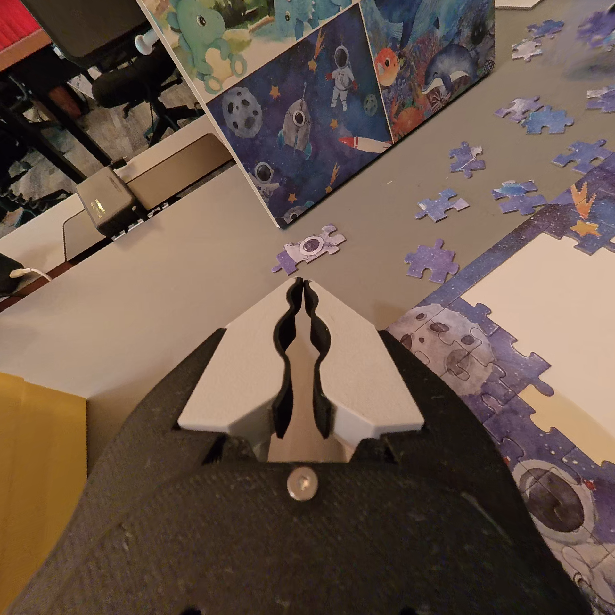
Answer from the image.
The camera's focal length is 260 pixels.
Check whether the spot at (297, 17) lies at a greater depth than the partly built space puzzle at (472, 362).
yes
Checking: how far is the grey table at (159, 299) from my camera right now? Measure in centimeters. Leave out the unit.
25.7
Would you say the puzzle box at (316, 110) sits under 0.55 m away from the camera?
yes
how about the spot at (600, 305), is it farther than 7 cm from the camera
yes
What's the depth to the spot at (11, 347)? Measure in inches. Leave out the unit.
11.0
